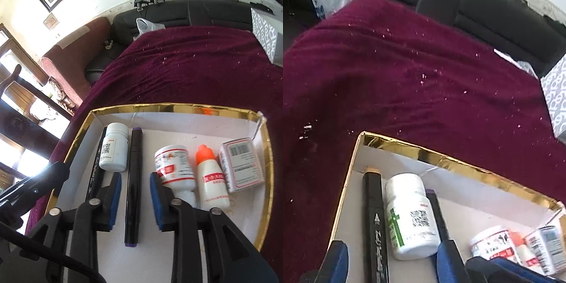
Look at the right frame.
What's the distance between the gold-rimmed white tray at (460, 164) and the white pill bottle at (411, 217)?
7.2 centimeters
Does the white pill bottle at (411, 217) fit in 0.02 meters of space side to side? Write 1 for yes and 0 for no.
0
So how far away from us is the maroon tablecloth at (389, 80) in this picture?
32.2 centimeters
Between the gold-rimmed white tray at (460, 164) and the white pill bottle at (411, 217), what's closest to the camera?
The white pill bottle
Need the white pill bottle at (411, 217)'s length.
6.3 centimeters
